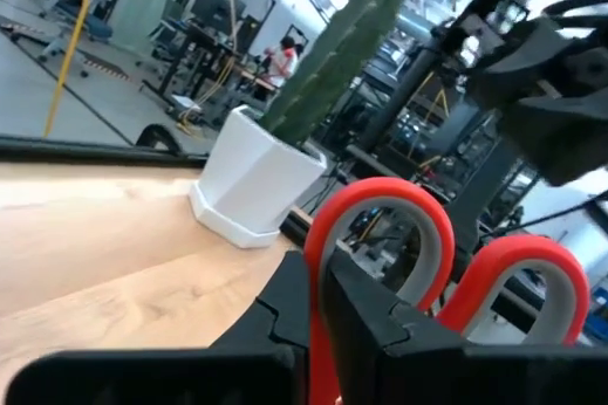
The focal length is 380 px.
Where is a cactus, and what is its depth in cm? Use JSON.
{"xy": [357, 29], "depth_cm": 43.2}
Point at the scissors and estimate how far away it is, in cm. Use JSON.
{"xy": [513, 253], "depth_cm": 9.6}
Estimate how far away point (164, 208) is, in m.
0.459
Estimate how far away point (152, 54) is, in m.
5.305
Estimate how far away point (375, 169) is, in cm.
108.6
